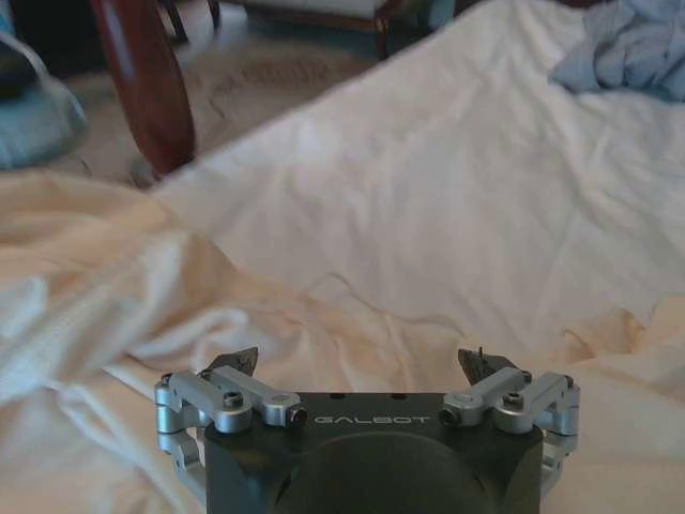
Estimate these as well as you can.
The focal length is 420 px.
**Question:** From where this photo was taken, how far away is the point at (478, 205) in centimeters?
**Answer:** Approximately 43.9 cm

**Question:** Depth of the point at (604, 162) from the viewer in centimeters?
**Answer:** Approximately 50.9 cm

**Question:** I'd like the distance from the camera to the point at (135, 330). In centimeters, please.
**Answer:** Approximately 26.0 cm

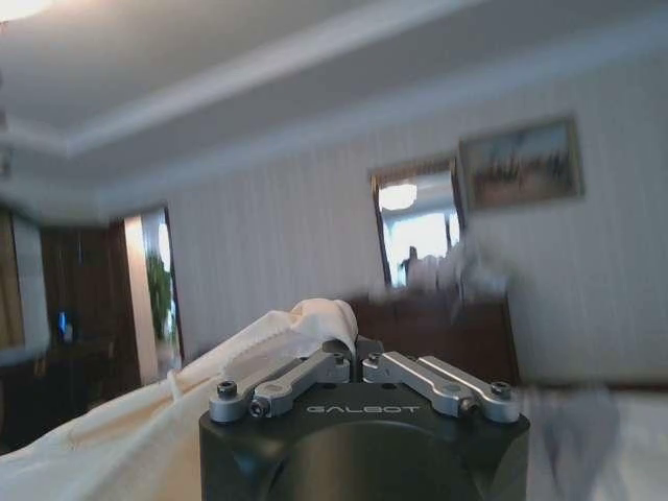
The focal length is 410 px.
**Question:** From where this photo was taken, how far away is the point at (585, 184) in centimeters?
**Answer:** Approximately 286.9 cm

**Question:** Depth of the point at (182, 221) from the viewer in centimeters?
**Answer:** Approximately 439.0 cm

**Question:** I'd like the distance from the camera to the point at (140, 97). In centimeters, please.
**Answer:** Approximately 308.0 cm

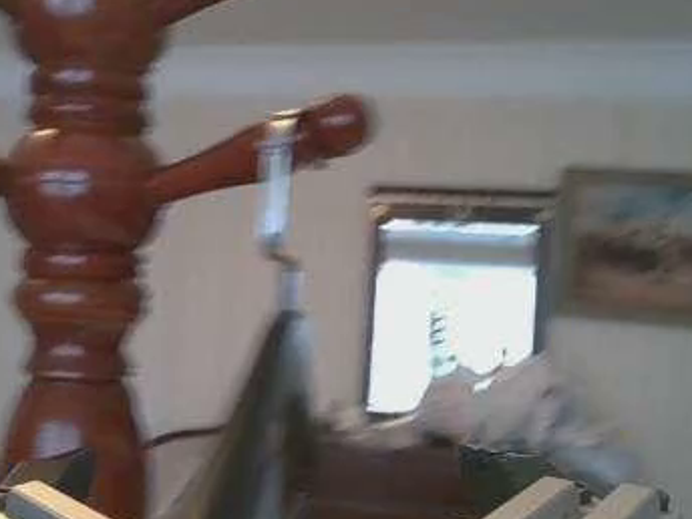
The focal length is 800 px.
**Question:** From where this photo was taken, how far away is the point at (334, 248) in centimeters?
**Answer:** Approximately 346.3 cm

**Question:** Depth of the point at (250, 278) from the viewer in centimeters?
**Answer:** Approximately 350.3 cm

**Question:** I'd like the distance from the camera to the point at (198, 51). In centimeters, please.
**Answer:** Approximately 360.5 cm

